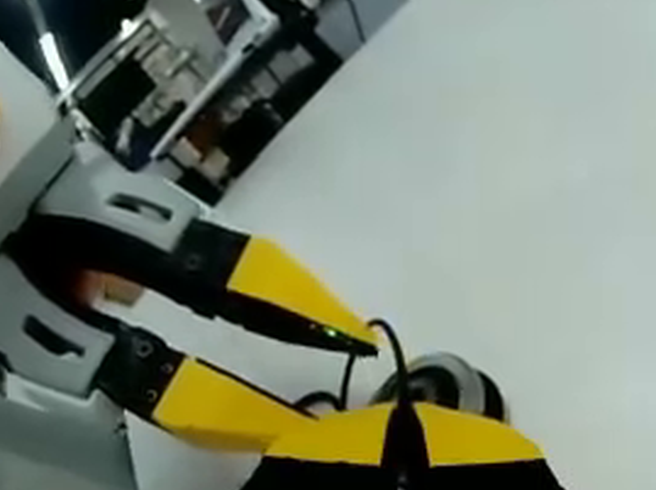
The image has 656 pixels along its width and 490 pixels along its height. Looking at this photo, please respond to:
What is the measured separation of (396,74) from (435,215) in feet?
0.887

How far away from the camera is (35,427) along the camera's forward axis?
0.309 m

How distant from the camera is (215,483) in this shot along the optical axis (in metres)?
0.226

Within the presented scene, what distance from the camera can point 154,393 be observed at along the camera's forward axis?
0.136 m

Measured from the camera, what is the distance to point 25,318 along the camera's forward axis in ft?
0.462

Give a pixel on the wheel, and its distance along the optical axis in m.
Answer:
[449, 386], 0.144 m

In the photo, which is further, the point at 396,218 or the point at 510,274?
the point at 396,218

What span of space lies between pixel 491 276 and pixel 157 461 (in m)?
0.226

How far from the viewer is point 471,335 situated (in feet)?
0.583

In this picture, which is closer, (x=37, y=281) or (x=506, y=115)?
(x=37, y=281)

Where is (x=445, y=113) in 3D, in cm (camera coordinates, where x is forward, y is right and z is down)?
(32.4, 7.6, -8.6)

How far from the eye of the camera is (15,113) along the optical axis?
135mm

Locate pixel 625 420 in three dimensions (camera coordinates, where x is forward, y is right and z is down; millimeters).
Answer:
(112, 73, 49)

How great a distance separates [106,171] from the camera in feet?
0.569

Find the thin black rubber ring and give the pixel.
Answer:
[398, 352]

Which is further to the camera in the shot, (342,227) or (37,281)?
(342,227)

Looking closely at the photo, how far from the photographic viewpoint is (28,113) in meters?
0.139

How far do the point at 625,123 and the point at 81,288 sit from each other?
0.236 meters

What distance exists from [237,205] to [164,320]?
15.7 cm
